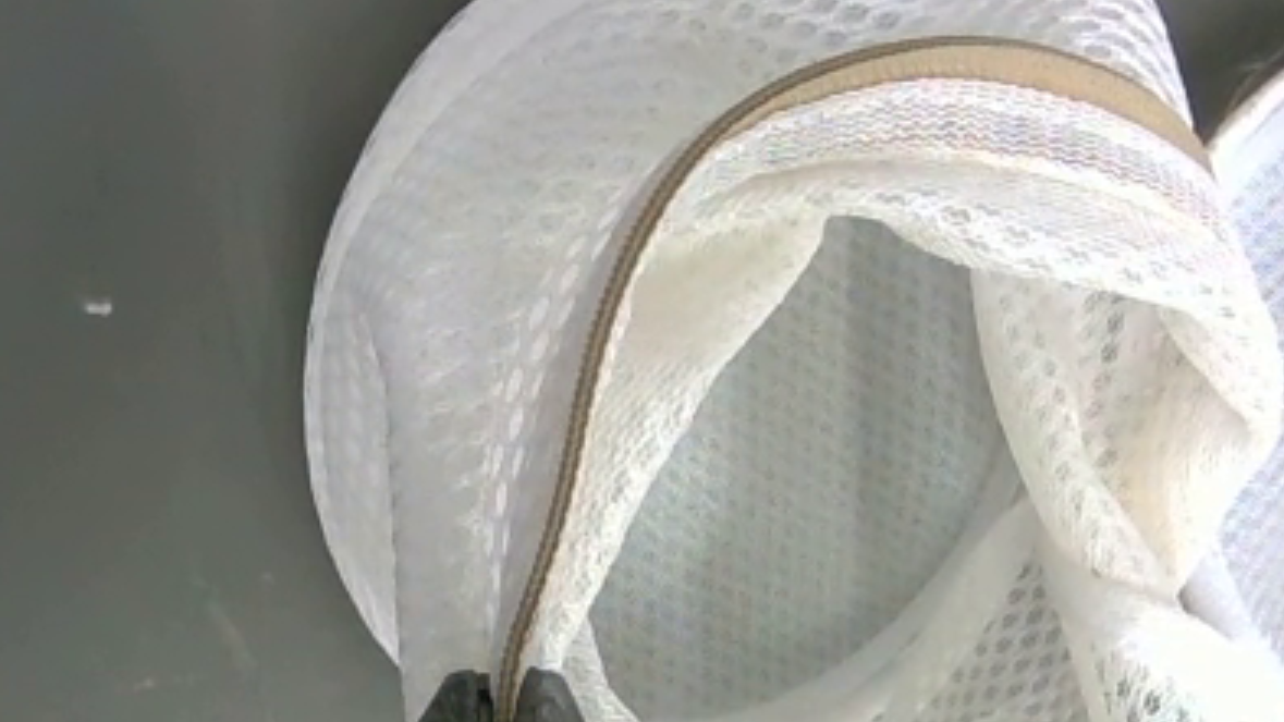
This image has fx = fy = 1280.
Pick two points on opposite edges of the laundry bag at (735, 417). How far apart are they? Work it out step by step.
Physical size ≈ 14.0 cm
Endpoints: (309, 401), (1272, 439)
Apparent size = √((1272 − 309)² + (439 − 401)²) = 964 px
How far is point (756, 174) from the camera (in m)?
0.142
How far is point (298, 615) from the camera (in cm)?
22.5
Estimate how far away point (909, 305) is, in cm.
22.0
